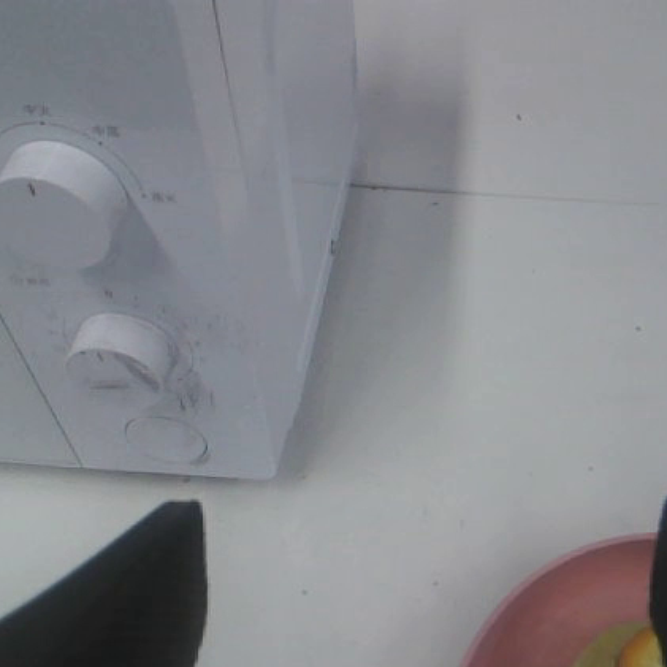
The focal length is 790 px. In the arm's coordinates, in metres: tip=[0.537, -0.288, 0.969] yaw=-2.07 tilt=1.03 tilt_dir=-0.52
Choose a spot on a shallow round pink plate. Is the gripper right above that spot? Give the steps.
Shallow round pink plate: pixel (591, 590)
Going straight down, the gripper lands: below the image
Offset right in the image ≈ 0.083 m
Offset up in the image ≈ 0.080 m
Image right, in the arm's axes = (cos(yaw), sin(yaw)) = (cos(-2.07), sin(-2.07)) = (-0.479, -0.878)
Image up, in the arm's axes = (-sin(yaw), cos(yaw)) = (0.878, -0.479)
Move = offset right · image right + offset up · image up = 0.083 · (-0.479, -0.878) + 0.080 · (0.878, -0.479) = (0.030, -0.111) m
Target = tip + move = (0.537, -0.288) + (0.030, -0.111) = (0.567, -0.399) m
Length of the move = √(0.030² + (-0.111)²) = 0.115 m
Lined up (within 0.02 m)? 0.115 ≥ 0.02, so no
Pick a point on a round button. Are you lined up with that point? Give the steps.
Round button: pixel (56, 202)
Going straight down, the gripper lands: below the image
Offset right in the image ≈ -0.106 m
Offset up in the image ≈ 0.130 m
Image right, in the arm's axes = (cos(yaw), sin(yaw)) = (cos(-2.07), sin(-2.07)) = (-0.479, -0.878)
Image up, in the arm's axes = (-sin(yaw), cos(yaw)) = (0.878, -0.479)
Move = offset right · image right + offset up · image up = -0.106 · (-0.479, -0.878) + 0.130 · (0.878, -0.479) = (0.165, 0.031) m
Target = tip + move = (0.537, -0.288) + (0.165, 0.031) = (0.702, -0.257) m
Length of the move = √(0.165² + 0.031²) = 0.168 m
Lined up (within 0.02 m)? 0.168 ≥ 0.02, so no
